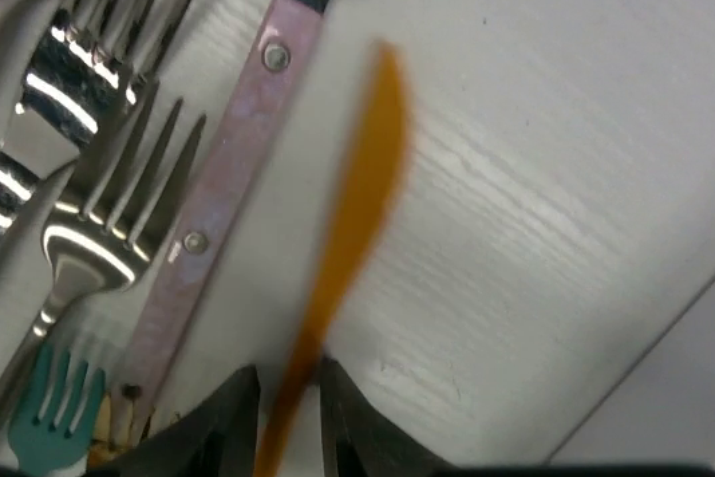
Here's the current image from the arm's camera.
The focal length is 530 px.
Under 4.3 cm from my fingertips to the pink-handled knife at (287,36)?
No.

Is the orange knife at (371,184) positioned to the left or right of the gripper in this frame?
The orange knife at (371,184)? right.

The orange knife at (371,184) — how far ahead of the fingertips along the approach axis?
0.026 m.

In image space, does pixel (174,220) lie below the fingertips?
No.

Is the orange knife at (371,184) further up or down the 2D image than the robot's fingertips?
The orange knife at (371,184) is further up in the 2D image.

